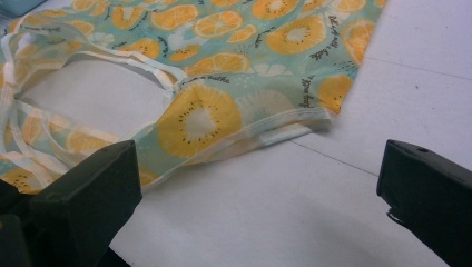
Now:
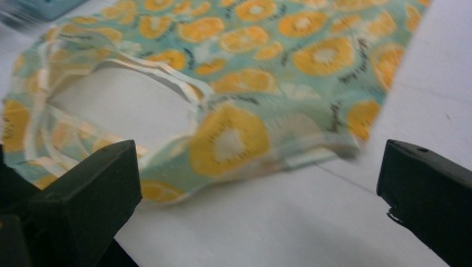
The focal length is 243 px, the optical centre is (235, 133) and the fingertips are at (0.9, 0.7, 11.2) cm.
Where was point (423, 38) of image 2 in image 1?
[393, 13]
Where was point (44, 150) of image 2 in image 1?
[13, 146]
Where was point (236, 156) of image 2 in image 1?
[208, 135]
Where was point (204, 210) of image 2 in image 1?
[181, 193]
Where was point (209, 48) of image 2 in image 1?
[183, 35]
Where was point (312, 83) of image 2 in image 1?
[284, 62]
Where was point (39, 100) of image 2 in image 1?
[6, 95]
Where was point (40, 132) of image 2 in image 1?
[9, 128]
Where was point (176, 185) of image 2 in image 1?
[148, 168]
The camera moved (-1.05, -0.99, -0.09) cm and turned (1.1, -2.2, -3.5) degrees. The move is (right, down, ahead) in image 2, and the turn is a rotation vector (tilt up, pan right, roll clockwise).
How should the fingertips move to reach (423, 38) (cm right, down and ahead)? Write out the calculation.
Same point in image 1: (393, 13)
Lens distortion: small
Without the rotation = (393, 13) rotated by (-1.1, 2.2, 3.5) degrees = (412, 26)
Parallax in y = 26 - 38 = -12 px
Pixels from centre = 26 - 133 = -107 px
Depth = (focal length * move down - pixels from centre * move ahead) / parallax = (243 * (-0.99) - (-107) * (-0.09)) / (-12) = (-240.57 - 9.63) / (-12) = -250.2 / (-12) = 20.8 cm
Right of the camera ~ 16.3 cm
Down from the camera ~ -8.3 cm
From the fingertips = (right, down, depth) - fingertips = (16.3, -8.3, 20.8) - (0.9, 0.7, 11.2) = (15.4, -9.0, 9.6) cm
Between the fingers? no
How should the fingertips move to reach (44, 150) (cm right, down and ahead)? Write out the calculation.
Same point in image 1: (13, 146)
Lens distortion: small
Without the rotation = (13, 146) rotated by (-1.1, 2.2, 3.5) degrees = (29, 137)
Parallax in x = 29 - 44 = -15 px
Pixels from centre = 29 - 235 = -206 px
Depth = (focal length * move right - pixels from centre * move ahead) / parallax = (243 * (-1.05) - (-206) * (-0.09)) / (-15) = (-255.15 - 18.54) / (-15) = -273.69 / (-15) = 18.2 cm
Right of the camera ~ -14.5 cm
Down from the camera ~ 1.3 cm
From the fingertips = (right, down, depth) - fingertips = (-14.5, 1.3, 18.2) - (0.9, 0.7, 11.2) = (-15.4, 0.6, 7.0) cm
Between the fingers? no
